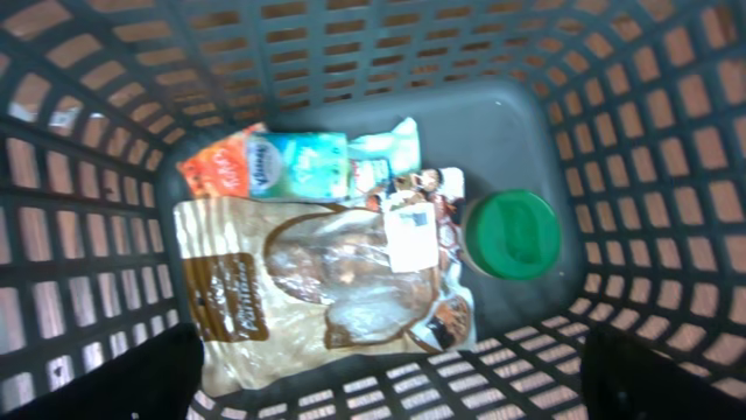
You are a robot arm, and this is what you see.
Query: what's the side-to-side gap from the fingers to the printed snack wrapper located at [301, 299]
Result: Left: 0.056m.
Query: What direction, left or right, puts the gripper in line with the white barcode label located at [410, 221]?
Result: Right.
Query: How far must the jaws travel forward to reach the level of the printed snack wrapper located at [301, 299]?
Result: About 0.160m.
Query: What's the along-axis gap between the gripper tips and the white barcode label located at [410, 221]?
Result: About 0.189m.
